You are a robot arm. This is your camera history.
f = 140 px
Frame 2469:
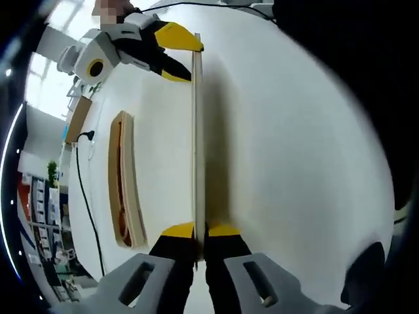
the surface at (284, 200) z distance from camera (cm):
10.0
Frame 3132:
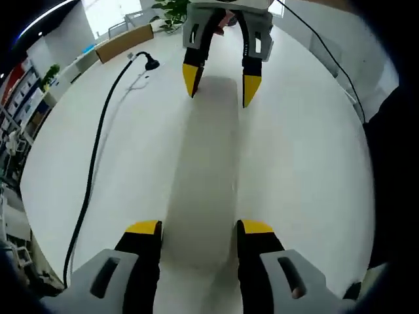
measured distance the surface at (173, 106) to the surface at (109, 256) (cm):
20.0
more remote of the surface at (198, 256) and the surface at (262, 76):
surface at (262, 76)
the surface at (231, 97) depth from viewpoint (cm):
17.5
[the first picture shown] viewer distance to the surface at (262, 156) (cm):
11.8
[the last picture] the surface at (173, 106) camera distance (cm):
19.7
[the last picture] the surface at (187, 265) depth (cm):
9.3
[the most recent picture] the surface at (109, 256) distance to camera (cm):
4.5
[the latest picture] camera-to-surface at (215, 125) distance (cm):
15.6
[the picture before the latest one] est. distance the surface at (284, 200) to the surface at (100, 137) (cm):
44.0
